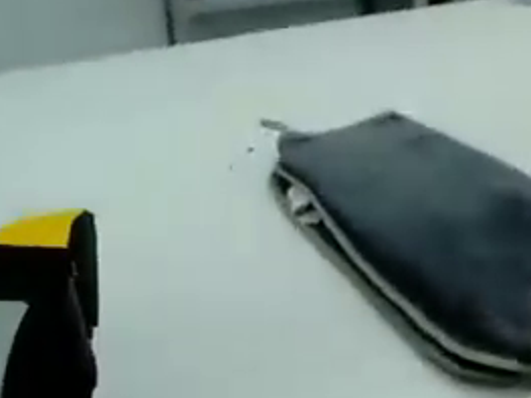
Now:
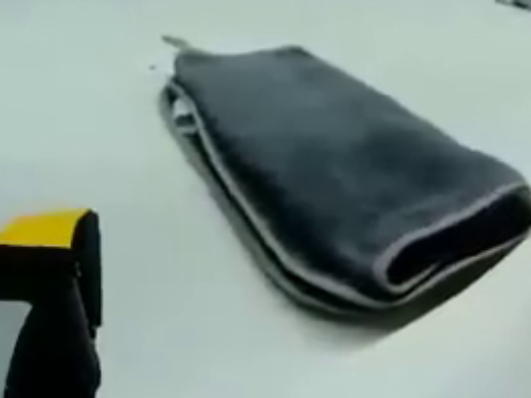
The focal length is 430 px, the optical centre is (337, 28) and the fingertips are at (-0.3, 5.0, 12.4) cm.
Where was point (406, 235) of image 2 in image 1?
out of view
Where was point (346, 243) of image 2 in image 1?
[501, 321]
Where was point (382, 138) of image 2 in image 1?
[504, 205]
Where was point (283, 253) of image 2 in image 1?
[443, 338]
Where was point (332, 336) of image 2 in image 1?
out of view
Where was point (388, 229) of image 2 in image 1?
out of view
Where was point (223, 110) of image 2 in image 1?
[343, 196]
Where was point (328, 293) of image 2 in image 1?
[488, 367]
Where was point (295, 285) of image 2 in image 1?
[456, 363]
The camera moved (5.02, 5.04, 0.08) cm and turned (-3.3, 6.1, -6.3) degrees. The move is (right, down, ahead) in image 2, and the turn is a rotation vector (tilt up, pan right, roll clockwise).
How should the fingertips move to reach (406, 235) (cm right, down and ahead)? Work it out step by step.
In image 1: out of view, so can't triangulate
Depth by eye ≈ 20.4 cm
Right of the camera ≈ 3.6 cm
Down from the camera ≈ 10.8 cm
From the fingertips = (right, down, depth) - fingertips = (3.6, 10.8, 20.4) - (-0.3, 5.0, 12.4) = (3.9, 5.8, 8.0) cm
If I closed now, would that point be between the fingertips? no
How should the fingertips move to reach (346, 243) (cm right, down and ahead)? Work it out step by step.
In image 1: (501, 321)
Lens distortion: too large to triangulate
Depth by eye ≈ 20.7 cm
Right of the camera ≈ 0.5 cm
Down from the camera ≈ 11.4 cm
From the fingertips = (right, down, depth) - fingertips = (0.5, 11.4, 20.7) - (-0.3, 5.0, 12.4) = (0.8, 6.4, 8.3) cm
If I closed now, would that point be between the fingertips? no
